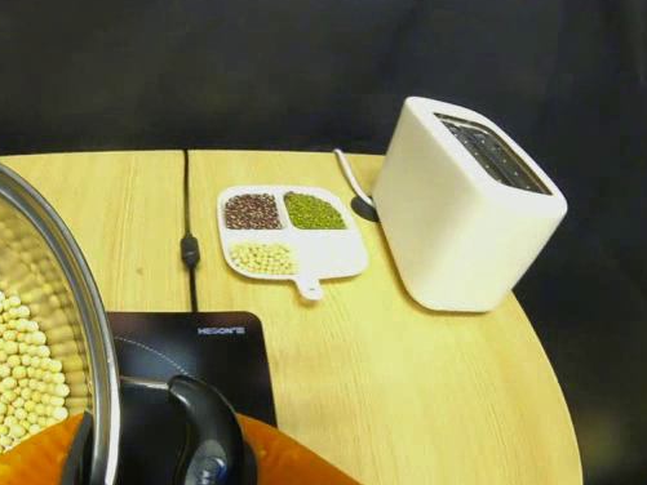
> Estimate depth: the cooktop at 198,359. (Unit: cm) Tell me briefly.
Around 28.8 cm.
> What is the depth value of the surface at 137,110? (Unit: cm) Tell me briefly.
I'd say 60.2 cm.
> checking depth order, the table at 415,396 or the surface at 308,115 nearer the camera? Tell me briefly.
The table at 415,396 is closer.
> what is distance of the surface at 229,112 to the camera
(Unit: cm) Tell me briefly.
It's roughly 66.0 cm from the lens.
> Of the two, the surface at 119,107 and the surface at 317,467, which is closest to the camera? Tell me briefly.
Going with the surface at 317,467.
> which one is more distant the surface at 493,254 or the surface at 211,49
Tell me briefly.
The surface at 211,49, by depth.
